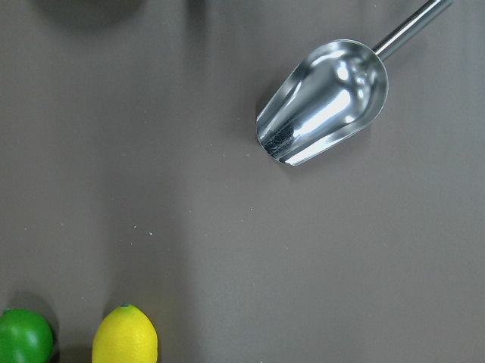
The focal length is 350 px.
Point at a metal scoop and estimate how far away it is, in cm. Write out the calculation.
Pixel: (321, 102)
Edges: (327, 44), (385, 101)
Apparent size = sqrt((385 - 327)^2 + (101 - 44)^2) = 81 px
Real size ≈ 8.6 cm
Depth = focal length * real size / apparent size = 350 * 8.6 / 81 = 37.2 cm
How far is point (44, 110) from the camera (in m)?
0.39
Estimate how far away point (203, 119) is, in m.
0.40
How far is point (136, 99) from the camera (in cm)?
39.8
